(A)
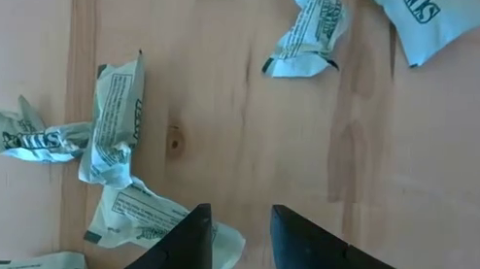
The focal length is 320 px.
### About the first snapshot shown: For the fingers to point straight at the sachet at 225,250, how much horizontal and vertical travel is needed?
0.005 m left, then 0.019 m down.

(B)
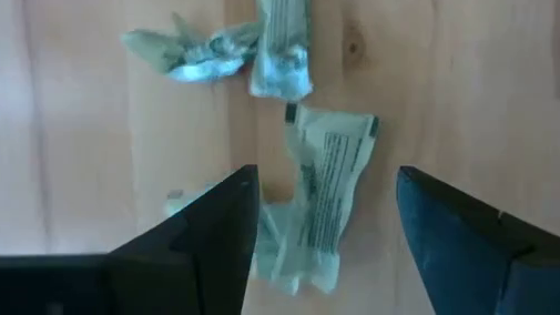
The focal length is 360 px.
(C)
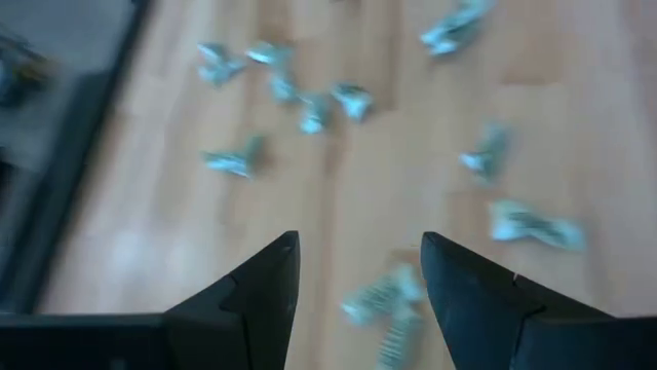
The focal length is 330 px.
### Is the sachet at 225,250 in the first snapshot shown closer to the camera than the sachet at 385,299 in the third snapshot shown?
Yep.

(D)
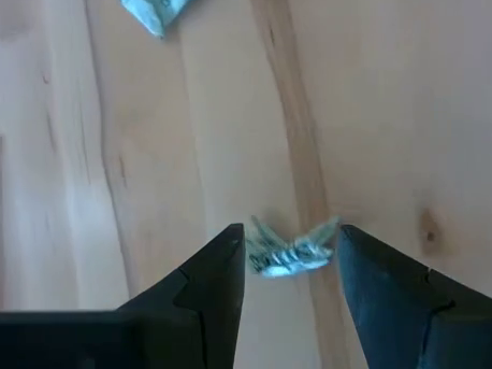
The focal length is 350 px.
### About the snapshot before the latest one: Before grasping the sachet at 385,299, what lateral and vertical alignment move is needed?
0.030 m right, then 0.107 m down.

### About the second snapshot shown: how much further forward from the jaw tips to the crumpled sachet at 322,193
~0.011 m.

